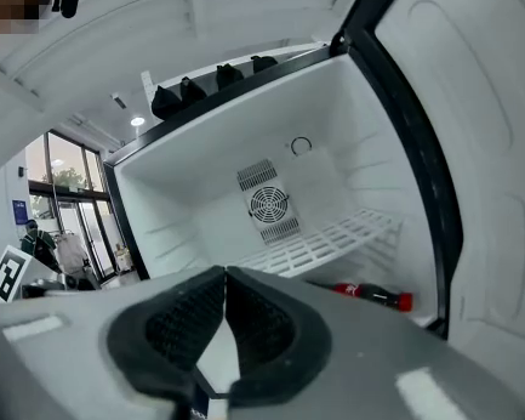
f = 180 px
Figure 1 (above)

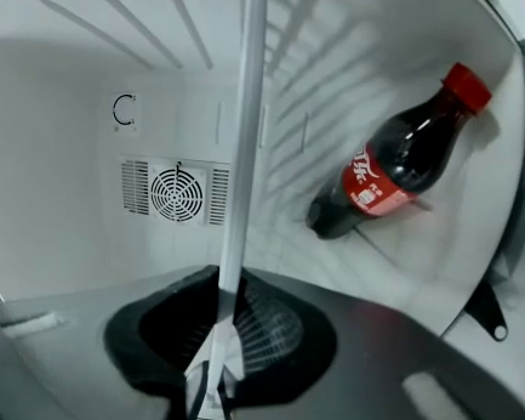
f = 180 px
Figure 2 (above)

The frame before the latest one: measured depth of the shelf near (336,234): 32.3 cm
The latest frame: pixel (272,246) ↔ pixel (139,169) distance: 24.0 cm
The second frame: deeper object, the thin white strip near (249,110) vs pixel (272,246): Pixel (272,246)
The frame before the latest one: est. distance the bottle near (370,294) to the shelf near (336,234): 11.5 cm
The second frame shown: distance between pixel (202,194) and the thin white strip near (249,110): 19.7 cm
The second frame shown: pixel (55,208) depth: 14.2 cm
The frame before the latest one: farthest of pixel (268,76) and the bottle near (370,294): The bottle near (370,294)
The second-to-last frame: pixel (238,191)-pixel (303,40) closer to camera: Pixel (238,191)
